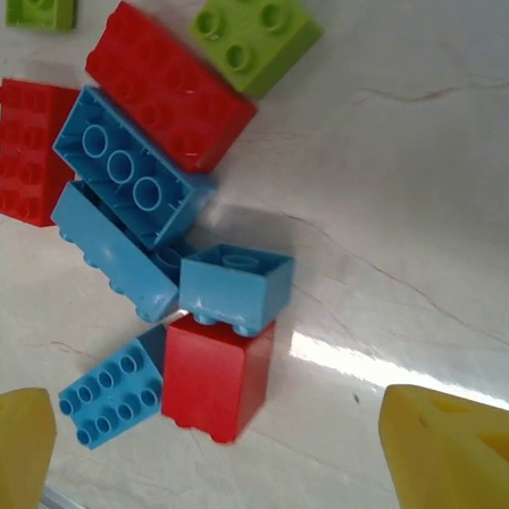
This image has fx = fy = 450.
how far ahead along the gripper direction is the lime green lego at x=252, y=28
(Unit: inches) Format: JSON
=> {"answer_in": 3.6}
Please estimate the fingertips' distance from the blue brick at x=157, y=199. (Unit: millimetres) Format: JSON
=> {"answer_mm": 99}
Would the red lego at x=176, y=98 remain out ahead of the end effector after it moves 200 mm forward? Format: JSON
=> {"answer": false}
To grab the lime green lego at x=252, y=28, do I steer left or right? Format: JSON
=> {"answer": "right"}
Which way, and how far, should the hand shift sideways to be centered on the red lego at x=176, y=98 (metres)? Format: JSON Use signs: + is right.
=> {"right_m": -0.013}
